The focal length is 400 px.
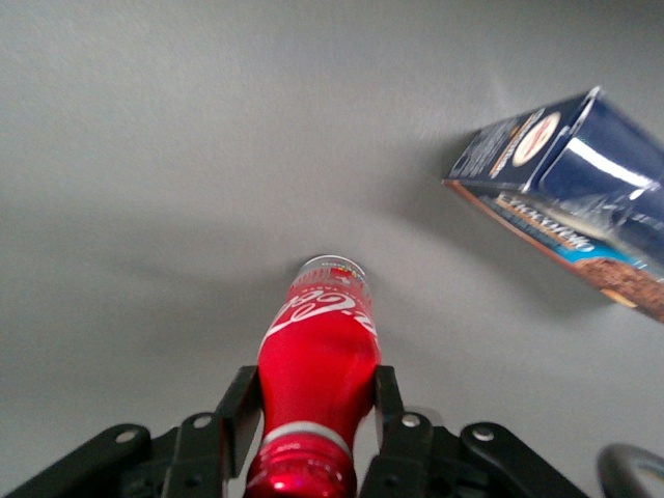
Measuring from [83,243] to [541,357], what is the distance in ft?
1.11

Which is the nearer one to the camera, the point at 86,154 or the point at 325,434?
the point at 325,434

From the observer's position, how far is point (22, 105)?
261mm

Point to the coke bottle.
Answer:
[316, 367]

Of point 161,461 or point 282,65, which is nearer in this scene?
point 161,461

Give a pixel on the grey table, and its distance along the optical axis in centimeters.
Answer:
(208, 156), 26.7 centimeters

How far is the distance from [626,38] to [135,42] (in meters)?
0.32

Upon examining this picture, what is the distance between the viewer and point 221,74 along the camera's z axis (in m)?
0.26

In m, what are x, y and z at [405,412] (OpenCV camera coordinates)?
(0.019, 0.045, 0.111)

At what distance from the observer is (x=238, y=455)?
0.12 metres

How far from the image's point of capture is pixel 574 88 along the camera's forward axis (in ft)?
0.86

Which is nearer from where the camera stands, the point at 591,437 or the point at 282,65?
the point at 282,65

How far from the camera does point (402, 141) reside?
267 millimetres

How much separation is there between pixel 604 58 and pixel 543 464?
0.28 meters

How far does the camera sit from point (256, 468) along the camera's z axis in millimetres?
107

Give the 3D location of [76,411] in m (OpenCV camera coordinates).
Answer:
(-0.196, 0.122, 0.298)

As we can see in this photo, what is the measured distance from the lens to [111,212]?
10.74 inches

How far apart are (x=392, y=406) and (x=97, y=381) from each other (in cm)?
26.8

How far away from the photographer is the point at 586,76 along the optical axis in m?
0.26
